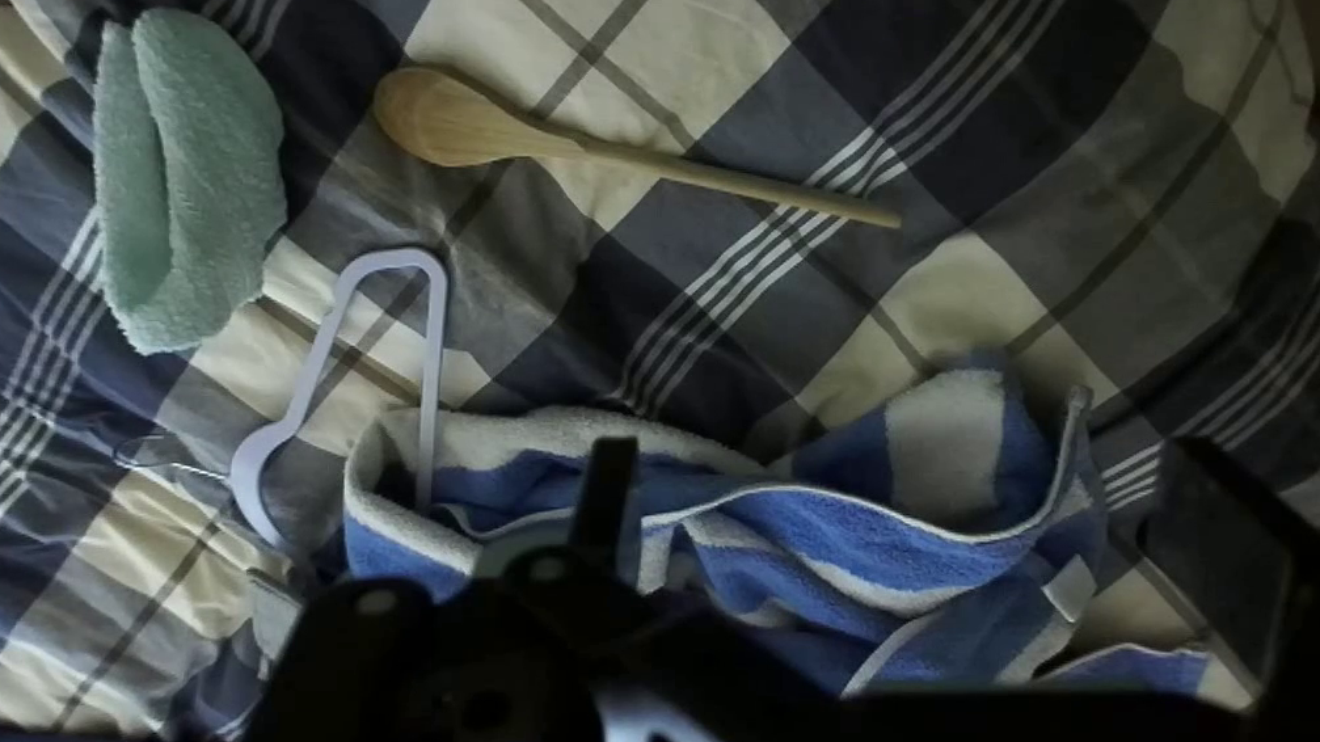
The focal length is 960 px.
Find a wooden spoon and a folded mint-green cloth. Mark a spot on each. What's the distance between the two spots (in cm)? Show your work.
Wooden spoon: at (615, 152), depth ≈ 53.9 cm
Folded mint-green cloth: at (188, 181), depth ≈ 51.1 cm
Difference across the image ≈ 22.5 cm
Depth difference = 53.9 - 51.1 = 2.8 cm
Distance = √(difference across the image² + depth difference²) = √(22.5² + 2.8²) = 22.7 cm
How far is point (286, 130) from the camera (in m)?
0.546
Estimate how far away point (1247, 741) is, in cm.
8.0
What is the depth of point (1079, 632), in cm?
69.6
